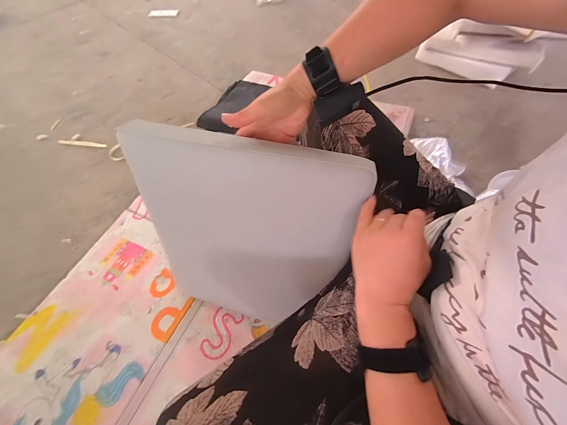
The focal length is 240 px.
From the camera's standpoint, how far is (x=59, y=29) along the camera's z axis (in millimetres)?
1437

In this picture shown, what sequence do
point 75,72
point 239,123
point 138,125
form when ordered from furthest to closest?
1. point 75,72
2. point 138,125
3. point 239,123

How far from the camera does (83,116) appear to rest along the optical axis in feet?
3.371

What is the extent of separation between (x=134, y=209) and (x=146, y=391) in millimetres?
524

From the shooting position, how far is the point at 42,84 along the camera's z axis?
3.916ft

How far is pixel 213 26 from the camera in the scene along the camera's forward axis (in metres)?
1.450

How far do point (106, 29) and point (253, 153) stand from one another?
1.855 meters

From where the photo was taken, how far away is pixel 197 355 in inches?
23.15

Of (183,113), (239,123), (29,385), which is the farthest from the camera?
(183,113)

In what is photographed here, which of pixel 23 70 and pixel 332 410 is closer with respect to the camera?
pixel 332 410

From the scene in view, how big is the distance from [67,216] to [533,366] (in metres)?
1.148

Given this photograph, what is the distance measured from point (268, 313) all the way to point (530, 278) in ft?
1.640

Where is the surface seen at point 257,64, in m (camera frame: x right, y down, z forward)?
(-0.140, -0.791, 1.283)

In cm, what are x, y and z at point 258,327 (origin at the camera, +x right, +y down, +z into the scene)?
(-6.5, 30.1, 62.6)

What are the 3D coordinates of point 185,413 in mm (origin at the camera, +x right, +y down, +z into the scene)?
(-114, 232, 278)

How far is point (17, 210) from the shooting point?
0.855 meters

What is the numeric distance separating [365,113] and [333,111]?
97 millimetres

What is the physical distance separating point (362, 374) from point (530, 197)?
232 mm

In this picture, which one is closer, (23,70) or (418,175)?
(418,175)

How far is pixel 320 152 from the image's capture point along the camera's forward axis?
1.115ft

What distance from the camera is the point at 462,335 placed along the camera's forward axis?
9.24 inches

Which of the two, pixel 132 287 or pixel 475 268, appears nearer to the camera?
pixel 475 268

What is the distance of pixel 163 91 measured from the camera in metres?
1.183
